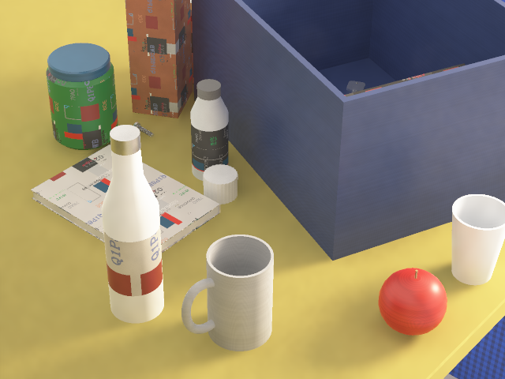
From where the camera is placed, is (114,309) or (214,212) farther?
(214,212)

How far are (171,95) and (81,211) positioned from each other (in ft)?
0.839

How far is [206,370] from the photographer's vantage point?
1.124 metres

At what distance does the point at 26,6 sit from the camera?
178.8 centimetres

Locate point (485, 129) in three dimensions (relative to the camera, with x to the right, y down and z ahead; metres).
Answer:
(0.275, -0.071, 1.266)

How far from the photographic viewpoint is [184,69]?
151.0 centimetres

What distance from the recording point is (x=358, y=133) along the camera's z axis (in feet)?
3.851

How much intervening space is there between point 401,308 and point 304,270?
160 mm

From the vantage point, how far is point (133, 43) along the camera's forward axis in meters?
1.459

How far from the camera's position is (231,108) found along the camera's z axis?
1432mm

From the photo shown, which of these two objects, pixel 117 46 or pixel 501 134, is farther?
pixel 117 46

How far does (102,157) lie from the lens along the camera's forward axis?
4.631 ft

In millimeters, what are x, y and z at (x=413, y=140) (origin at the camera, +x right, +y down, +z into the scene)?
(183, -56, 1219)

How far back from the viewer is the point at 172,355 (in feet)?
3.743

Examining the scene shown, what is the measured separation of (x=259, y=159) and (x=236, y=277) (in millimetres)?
330

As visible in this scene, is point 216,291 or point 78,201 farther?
point 78,201

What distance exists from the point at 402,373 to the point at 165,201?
1.260 ft

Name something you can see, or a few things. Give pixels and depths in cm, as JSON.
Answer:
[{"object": "bottle", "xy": [209, 129], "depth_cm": 134.6}, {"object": "cap", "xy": [220, 183], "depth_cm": 133.9}]
